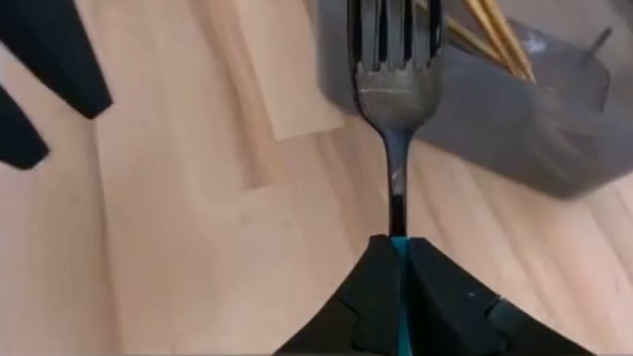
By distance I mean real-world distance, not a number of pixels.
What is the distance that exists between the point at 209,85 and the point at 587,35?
0.827 ft

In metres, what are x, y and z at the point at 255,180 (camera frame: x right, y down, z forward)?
(-0.032, 0.002, 0.262)

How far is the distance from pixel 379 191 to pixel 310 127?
5.5 cm

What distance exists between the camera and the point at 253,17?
0.313 metres

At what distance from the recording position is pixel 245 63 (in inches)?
11.66

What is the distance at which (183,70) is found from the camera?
29.1cm

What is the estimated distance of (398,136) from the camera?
0.110 metres

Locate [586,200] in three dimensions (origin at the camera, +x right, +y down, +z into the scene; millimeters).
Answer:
(158, 13, 268)

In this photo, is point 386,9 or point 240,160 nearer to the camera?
point 386,9

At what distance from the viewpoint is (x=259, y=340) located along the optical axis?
227 millimetres

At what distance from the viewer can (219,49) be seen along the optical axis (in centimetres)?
29.9

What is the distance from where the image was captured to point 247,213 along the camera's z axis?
25.4 centimetres

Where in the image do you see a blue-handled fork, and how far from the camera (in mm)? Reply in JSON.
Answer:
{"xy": [393, 66], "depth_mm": 110}

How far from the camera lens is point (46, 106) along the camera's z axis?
275mm

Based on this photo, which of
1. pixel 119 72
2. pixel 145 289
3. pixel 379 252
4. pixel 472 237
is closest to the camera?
pixel 379 252

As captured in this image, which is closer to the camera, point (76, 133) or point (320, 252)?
point (320, 252)

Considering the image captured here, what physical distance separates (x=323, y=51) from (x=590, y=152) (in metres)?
0.144

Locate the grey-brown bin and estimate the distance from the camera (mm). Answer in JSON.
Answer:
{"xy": [559, 79], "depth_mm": 305}

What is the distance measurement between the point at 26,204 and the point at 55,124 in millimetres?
47
